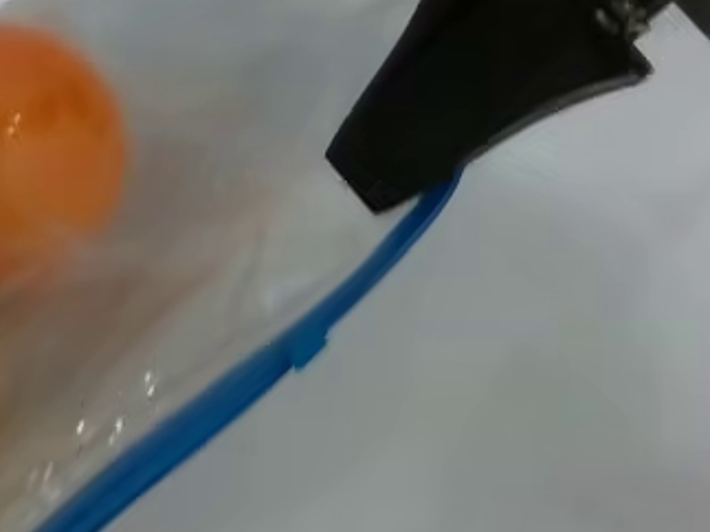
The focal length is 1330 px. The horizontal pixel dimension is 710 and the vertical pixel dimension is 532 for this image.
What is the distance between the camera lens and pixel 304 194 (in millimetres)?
406

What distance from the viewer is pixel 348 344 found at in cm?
37.7

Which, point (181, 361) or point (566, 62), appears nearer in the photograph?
point (566, 62)

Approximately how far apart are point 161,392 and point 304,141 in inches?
3.77

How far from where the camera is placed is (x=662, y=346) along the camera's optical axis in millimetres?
374

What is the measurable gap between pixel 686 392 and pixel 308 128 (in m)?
0.14

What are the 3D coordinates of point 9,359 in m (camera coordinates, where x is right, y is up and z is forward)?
(-0.099, -0.027, 0.377)

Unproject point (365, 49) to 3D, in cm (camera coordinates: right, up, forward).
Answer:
(0.3, 7.1, 43.7)

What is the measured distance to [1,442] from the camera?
363 mm

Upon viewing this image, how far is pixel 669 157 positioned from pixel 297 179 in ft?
0.37

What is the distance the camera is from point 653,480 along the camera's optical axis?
0.35m

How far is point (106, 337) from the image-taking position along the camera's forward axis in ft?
1.25

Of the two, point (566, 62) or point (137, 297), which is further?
point (137, 297)

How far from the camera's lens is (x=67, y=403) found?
1.212 feet

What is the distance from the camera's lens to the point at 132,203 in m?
0.41

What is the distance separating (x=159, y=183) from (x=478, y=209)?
3.86 inches

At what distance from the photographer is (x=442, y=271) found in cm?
38.9

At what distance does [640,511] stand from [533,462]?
0.03 meters

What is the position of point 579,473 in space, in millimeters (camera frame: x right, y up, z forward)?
(58, -54, 353)

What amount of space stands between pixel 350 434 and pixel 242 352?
0.131 feet
